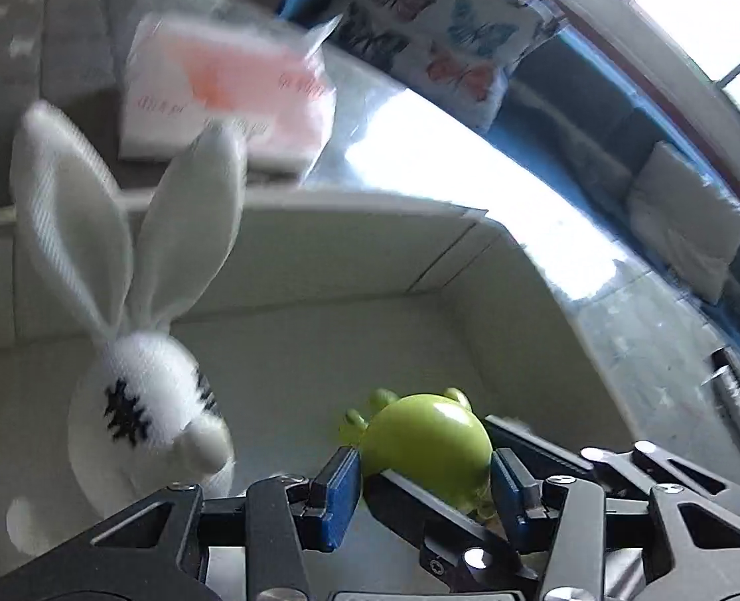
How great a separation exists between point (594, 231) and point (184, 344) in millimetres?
483

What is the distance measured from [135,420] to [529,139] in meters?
1.646

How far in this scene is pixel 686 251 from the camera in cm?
164.1

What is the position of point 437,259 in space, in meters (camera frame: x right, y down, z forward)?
(0.037, -0.023, 0.266)

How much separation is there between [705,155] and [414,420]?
247.5 centimetres

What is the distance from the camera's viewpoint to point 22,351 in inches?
6.04

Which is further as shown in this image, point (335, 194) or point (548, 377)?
point (548, 377)

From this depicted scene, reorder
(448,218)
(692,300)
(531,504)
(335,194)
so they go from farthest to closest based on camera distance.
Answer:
(692,300)
(448,218)
(335,194)
(531,504)

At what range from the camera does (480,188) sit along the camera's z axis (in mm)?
429

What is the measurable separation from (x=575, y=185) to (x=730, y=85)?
1604 mm

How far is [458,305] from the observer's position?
11.67 inches

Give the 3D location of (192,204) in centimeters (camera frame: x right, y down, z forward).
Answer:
(-5.4, -2.9, 14.1)

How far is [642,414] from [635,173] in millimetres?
1666

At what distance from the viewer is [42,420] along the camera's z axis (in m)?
0.145

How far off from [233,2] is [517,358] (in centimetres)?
42.4

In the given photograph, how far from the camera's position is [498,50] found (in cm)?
132.4

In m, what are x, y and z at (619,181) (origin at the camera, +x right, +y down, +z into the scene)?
(0.950, -0.481, 1.692)

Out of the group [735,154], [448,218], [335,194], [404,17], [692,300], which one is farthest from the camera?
[735,154]

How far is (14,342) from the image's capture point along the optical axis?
0.148 metres

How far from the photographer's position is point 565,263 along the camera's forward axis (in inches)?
17.05

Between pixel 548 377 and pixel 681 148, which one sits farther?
pixel 681 148

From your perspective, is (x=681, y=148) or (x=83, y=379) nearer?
(x=83, y=379)

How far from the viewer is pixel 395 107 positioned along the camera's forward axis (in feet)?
1.431
